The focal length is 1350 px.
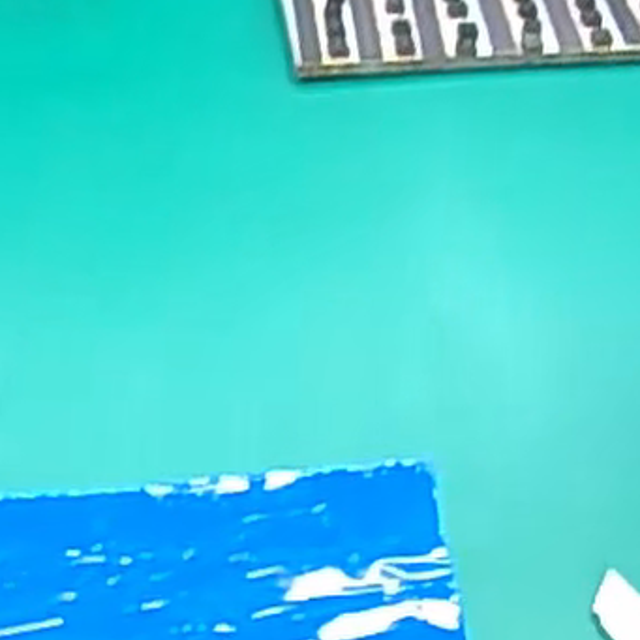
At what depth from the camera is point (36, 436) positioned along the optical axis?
451 mm

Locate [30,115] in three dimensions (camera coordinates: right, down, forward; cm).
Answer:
(-12.4, -8.7, 58.5)

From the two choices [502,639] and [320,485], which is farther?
[320,485]

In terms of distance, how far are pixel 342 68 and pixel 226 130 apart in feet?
0.213

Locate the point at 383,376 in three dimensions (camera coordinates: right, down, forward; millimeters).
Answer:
(22, 20, 479)

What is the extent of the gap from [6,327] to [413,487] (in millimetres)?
162

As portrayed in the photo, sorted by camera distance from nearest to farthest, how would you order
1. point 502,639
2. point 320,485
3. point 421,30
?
point 502,639, point 320,485, point 421,30

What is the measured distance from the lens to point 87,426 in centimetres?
45.5

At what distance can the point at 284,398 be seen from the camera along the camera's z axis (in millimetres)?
469

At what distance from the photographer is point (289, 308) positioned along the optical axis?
0.505 meters

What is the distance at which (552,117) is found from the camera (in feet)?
1.942

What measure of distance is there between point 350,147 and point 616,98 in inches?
4.77

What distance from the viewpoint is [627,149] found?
0.582 meters

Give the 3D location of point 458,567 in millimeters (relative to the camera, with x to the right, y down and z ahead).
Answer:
(43, 76, 414)

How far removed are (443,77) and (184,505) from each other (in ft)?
0.853

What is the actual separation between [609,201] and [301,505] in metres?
0.207

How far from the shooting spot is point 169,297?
0.505m

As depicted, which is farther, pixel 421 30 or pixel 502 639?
pixel 421 30

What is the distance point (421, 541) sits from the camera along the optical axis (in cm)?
42.1

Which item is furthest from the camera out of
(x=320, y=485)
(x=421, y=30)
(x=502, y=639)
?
(x=421, y=30)

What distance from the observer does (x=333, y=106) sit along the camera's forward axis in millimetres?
591

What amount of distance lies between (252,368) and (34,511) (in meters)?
0.096
